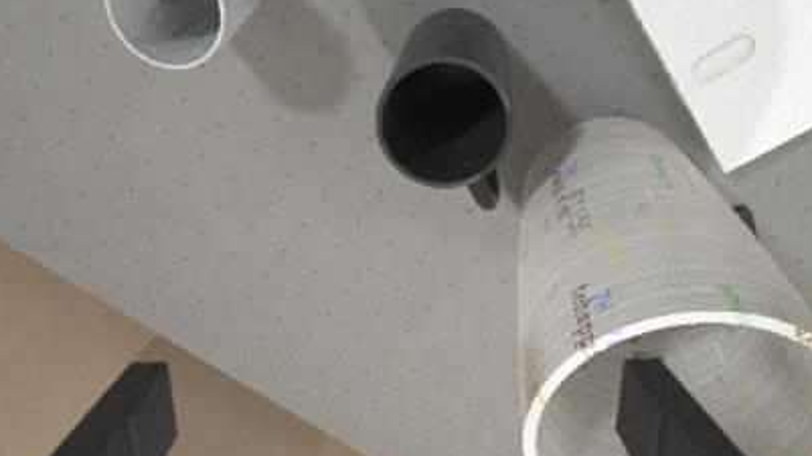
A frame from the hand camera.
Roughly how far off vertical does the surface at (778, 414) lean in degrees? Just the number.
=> 1
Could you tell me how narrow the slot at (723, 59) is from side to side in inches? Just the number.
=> 0.6
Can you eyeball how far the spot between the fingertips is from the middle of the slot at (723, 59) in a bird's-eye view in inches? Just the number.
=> 5.8
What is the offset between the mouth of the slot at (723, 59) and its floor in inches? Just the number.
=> 0.2
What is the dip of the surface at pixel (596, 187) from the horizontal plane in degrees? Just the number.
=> 88
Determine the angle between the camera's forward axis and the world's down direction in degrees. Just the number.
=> 29
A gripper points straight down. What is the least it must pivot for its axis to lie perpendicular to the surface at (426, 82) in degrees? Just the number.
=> 1
